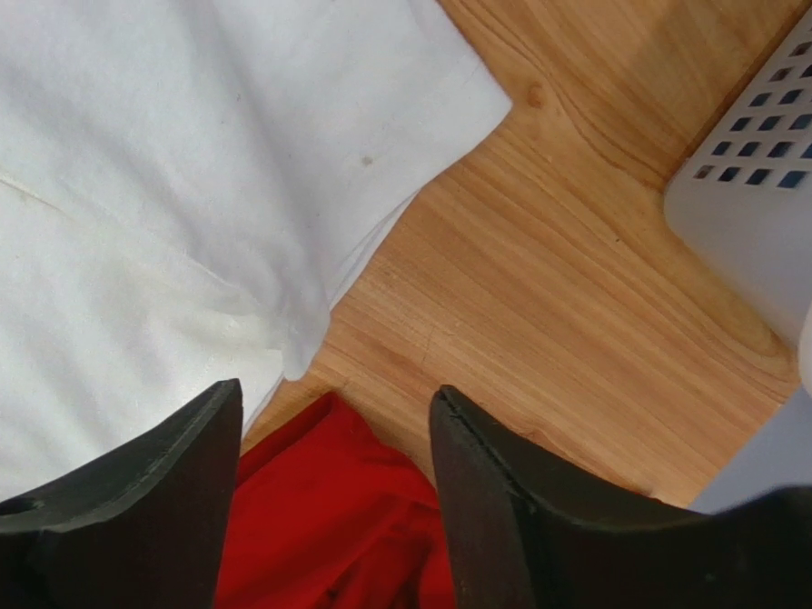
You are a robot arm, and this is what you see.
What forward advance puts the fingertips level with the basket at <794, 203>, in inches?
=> about 2.3 inches
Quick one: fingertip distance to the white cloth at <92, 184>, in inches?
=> about 4.0 inches
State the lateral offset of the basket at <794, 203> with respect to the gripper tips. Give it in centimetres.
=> right: 14.0 centimetres
